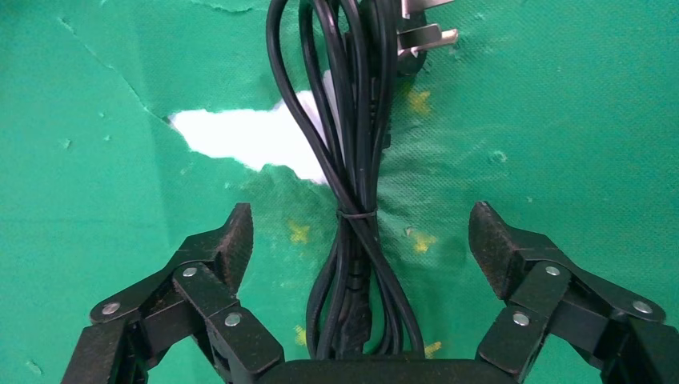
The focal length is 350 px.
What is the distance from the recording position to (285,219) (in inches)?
7.79

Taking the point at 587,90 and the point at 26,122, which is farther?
the point at 26,122

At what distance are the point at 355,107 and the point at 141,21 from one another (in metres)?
0.140

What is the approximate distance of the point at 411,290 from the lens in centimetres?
19.1

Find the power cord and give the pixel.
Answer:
[353, 241]

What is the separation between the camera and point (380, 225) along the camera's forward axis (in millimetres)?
185

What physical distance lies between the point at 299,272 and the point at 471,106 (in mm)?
128

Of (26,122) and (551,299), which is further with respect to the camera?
(26,122)

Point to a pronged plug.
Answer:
(417, 36)

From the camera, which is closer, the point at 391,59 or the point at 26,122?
the point at 391,59

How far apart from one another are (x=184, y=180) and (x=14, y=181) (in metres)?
0.134

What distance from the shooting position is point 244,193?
0.657ft

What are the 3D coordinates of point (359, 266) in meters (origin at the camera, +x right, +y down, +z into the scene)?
(0.009, 0.033, 0.165)

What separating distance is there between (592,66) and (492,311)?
127mm

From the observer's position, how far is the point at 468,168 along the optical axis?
0.560ft

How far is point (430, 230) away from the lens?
0.181 m

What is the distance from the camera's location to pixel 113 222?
0.227m

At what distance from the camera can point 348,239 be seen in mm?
161

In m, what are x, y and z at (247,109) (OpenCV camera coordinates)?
(-0.050, -0.047, 0.188)
